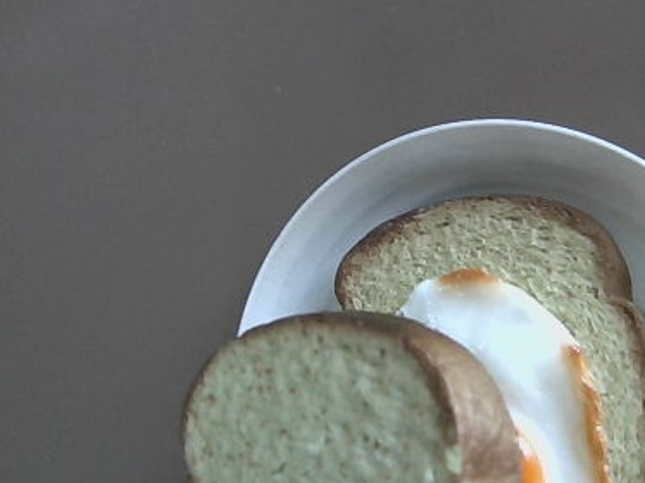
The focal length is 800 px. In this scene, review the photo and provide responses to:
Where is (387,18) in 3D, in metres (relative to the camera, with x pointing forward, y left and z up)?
(0.309, -0.025, 0.087)

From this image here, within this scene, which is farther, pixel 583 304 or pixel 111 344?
pixel 111 344

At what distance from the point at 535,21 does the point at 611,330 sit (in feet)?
0.366

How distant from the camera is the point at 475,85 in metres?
0.288

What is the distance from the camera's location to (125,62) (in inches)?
15.43

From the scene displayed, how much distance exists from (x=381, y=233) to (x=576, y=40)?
9.5 centimetres

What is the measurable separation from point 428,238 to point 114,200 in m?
0.196

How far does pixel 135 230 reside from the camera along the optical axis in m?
0.391

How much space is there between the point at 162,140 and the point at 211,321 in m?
0.088

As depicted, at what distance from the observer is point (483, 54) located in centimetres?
28.6

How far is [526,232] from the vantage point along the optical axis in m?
0.249

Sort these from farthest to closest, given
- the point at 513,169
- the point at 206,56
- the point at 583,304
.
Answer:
the point at 206,56
the point at 513,169
the point at 583,304

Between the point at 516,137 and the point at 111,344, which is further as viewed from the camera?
the point at 111,344

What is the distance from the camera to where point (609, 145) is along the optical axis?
23.8 centimetres

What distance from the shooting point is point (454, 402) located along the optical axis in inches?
5.56

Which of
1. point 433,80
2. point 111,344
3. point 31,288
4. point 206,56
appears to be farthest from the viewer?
point 31,288

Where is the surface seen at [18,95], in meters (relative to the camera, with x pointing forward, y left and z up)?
(0.439, 0.161, 0.078)

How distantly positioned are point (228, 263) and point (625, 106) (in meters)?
0.183

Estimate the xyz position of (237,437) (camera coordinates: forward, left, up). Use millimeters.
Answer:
(168, 17, -40)

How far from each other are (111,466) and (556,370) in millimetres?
252

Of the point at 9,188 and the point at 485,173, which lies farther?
the point at 9,188

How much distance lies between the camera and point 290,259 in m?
0.293

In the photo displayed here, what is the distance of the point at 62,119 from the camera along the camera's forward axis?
1.376 ft
